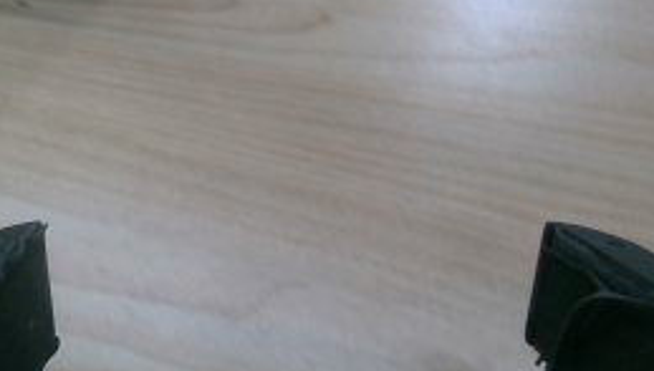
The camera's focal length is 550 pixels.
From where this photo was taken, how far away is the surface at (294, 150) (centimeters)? 16.1 cm
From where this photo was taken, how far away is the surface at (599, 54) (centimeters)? 18.6 cm
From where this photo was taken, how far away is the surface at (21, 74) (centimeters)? 17.5 cm
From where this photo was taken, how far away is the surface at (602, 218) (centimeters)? 15.3 cm
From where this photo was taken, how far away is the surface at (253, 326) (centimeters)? 13.1 cm
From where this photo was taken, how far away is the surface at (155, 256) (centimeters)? 14.0 cm
